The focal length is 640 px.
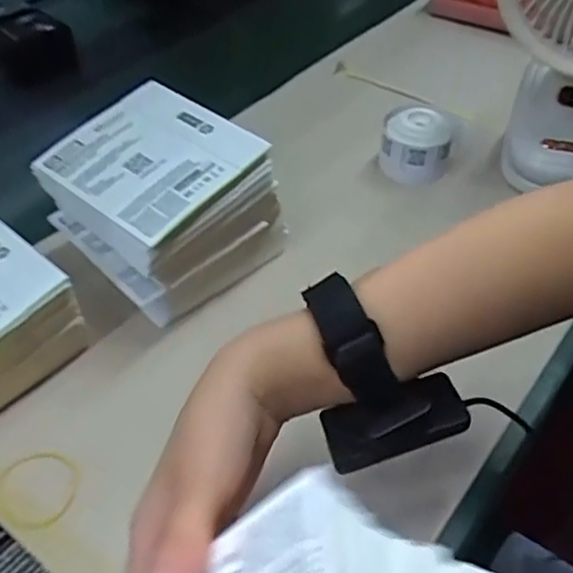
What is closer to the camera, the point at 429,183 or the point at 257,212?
the point at 257,212

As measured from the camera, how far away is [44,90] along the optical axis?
840 mm

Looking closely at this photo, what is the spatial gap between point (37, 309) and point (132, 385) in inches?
3.26

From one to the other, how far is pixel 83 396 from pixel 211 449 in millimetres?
201

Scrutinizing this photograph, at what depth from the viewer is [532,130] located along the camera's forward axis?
1.925ft

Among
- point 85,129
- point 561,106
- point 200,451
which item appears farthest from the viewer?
point 561,106

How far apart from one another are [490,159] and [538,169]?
0.152ft

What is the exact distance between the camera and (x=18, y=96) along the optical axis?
0.839m

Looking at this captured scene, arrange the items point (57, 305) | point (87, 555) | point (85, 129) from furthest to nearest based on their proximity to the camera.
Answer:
1. point (85, 129)
2. point (57, 305)
3. point (87, 555)

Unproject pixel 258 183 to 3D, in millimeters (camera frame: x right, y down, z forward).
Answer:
(-19, -70, 440)

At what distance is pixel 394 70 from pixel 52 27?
45.5 cm

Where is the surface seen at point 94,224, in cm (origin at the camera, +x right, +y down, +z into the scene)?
(-12.9, -4.2, 43.0)

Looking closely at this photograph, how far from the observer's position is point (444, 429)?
1.027 ft

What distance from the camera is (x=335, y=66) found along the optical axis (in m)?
0.738

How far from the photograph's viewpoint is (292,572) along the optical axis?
18.4 cm

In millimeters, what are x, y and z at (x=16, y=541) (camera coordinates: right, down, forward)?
(-147, 138, 344)

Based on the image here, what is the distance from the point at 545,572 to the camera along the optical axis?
1.543ft

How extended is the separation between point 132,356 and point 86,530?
5.11 inches

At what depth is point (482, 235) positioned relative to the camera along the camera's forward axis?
0.994 feet

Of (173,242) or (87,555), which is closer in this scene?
(87,555)

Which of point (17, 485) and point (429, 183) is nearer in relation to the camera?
point (17, 485)

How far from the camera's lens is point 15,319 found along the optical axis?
0.366 meters

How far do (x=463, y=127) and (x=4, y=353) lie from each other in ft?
1.381
